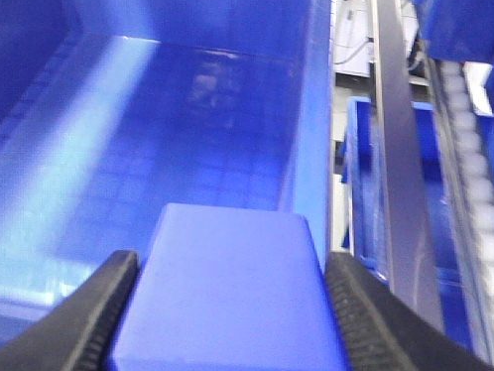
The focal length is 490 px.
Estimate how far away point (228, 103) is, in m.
0.583
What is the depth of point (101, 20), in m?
0.656
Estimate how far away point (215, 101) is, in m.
0.585
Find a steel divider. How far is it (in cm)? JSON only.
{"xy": [392, 142], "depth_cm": 52.1}
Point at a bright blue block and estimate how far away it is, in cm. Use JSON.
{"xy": [229, 310], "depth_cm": 8.9}
